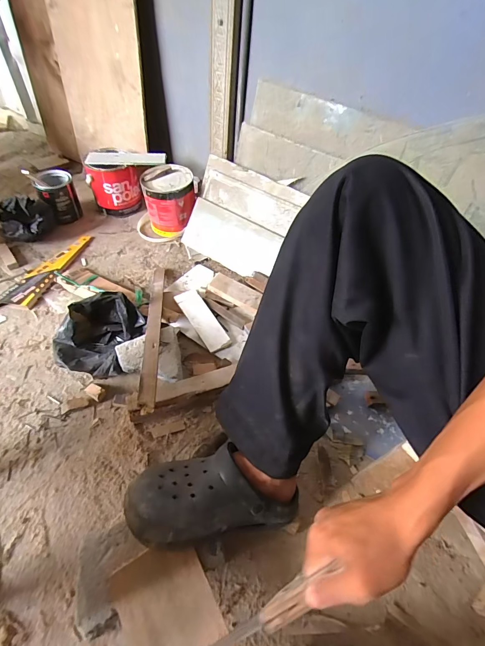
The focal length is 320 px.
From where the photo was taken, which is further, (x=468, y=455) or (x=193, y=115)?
(x=193, y=115)

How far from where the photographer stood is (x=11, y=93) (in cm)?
142.9

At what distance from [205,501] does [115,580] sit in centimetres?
15.8

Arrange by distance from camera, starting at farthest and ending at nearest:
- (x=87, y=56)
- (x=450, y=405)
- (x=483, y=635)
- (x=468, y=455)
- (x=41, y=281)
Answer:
(x=87, y=56), (x=41, y=281), (x=483, y=635), (x=450, y=405), (x=468, y=455)

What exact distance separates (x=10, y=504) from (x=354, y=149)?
976 millimetres

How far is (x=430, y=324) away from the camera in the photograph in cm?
33.2

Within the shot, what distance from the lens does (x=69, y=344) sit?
0.698 m

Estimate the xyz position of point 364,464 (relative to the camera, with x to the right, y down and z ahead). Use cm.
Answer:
(23.5, 27.3, 62.3)

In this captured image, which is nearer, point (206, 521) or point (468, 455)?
point (468, 455)

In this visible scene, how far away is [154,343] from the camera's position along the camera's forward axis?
65.6cm

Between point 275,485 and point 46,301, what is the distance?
0.698 m

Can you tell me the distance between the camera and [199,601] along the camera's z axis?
0.421 meters

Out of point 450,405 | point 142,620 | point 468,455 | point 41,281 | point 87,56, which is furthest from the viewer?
point 87,56

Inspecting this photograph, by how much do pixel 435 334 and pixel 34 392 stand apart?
2.373ft

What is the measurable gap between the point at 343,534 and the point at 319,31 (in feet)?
3.015

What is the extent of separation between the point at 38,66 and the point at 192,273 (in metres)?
0.898

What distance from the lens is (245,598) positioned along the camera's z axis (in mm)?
492

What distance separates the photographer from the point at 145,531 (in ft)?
1.345

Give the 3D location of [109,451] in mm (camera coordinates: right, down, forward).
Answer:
(-248, 240, 607)

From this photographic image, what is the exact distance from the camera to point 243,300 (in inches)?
31.36

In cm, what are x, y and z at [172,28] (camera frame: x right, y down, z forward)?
(-17.4, -73.7, 81.0)

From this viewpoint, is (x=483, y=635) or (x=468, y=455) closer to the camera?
(x=468, y=455)

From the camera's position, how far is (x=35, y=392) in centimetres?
66.9
